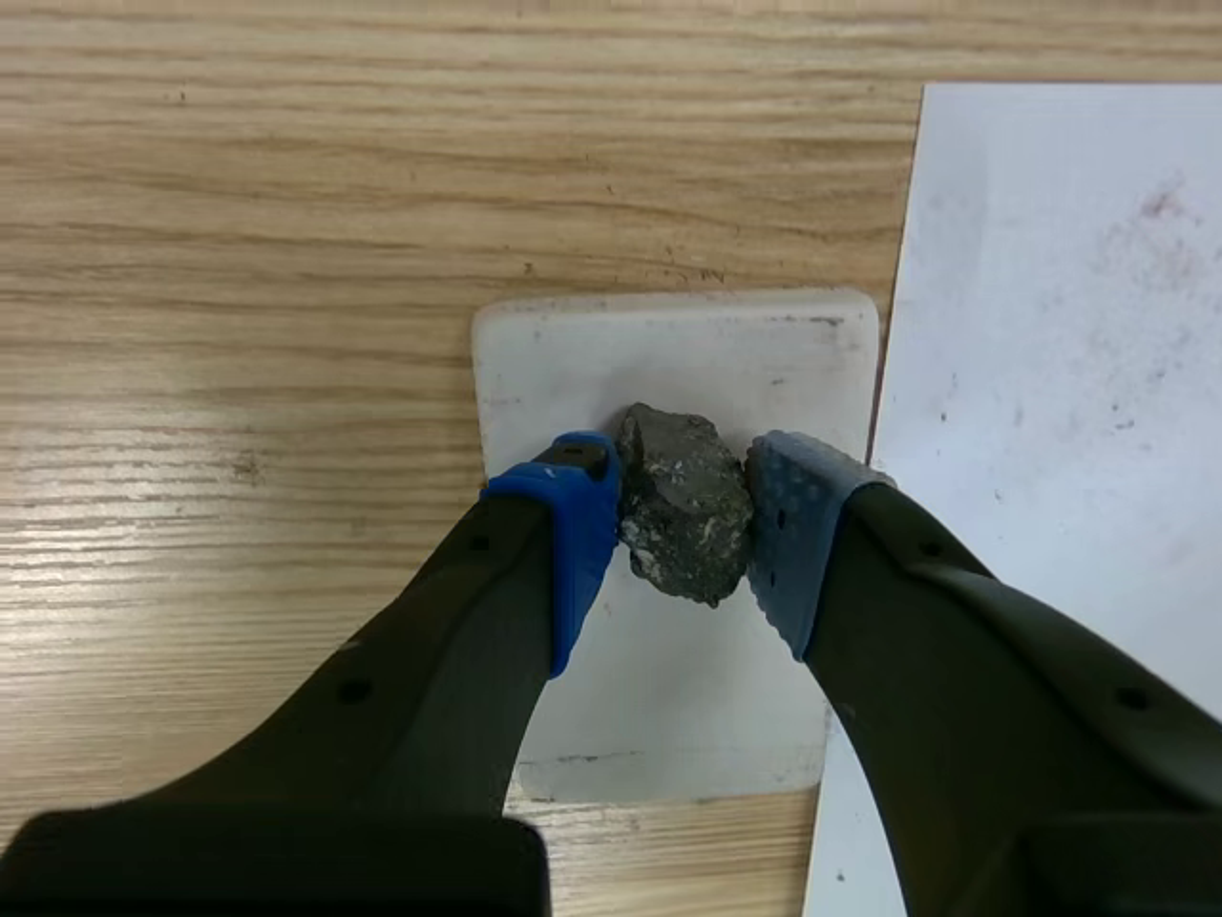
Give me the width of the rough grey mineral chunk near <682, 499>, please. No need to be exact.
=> Side to side, the width of the rough grey mineral chunk near <682, 499> is about 23 millimetres.
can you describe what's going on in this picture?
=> a gripper with blue-tipped black fingers is closed around a rough dark grey rock. below it is a white rectangular plate with rounded corners, resting on a light wood-grain surface. a white sheet with some dark smudges lies along the right side.
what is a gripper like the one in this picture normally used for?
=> it's used for grabbing, holding and moving objects.
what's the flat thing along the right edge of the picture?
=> a white sheet with smudges
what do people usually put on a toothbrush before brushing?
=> toothpaste
